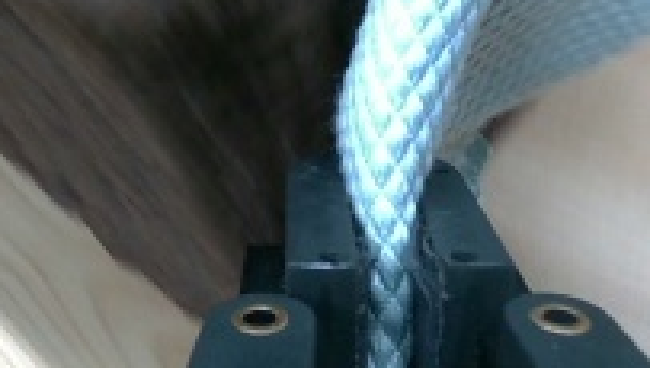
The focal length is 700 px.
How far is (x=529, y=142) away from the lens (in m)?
0.227

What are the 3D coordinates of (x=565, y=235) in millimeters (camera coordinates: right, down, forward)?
(70, 15, 205)

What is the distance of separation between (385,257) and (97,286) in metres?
0.151

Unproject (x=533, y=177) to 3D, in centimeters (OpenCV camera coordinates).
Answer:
(6.4, -0.2, 21.8)

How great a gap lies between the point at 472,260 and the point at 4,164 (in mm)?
219

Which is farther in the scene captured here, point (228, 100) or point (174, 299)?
point (174, 299)

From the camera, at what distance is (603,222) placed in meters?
0.206

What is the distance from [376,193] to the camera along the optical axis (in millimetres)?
90

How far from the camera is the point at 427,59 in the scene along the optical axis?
3.46 inches

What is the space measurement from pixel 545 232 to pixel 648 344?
4.1cm

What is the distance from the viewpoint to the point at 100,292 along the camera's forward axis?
214 mm

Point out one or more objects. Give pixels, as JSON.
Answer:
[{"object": "basket", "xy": [110, 20]}]

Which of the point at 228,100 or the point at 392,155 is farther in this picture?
the point at 228,100

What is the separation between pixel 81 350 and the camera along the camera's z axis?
0.203m

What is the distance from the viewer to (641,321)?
0.614 feet

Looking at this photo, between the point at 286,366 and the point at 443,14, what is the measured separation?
0.048m

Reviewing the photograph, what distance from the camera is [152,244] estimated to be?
17.9 centimetres
